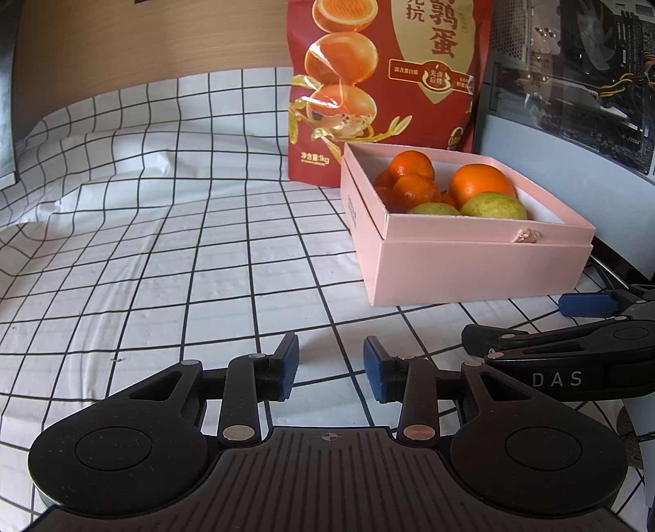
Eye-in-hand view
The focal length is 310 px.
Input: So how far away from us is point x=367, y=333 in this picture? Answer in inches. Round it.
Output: 7 inches
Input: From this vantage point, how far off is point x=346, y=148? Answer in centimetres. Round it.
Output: 31 centimetres
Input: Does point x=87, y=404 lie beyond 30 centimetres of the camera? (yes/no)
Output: no
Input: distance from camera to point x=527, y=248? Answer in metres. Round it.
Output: 0.18 metres
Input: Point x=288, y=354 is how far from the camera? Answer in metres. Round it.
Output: 0.12 metres
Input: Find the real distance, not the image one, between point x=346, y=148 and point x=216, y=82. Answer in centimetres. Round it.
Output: 23 centimetres
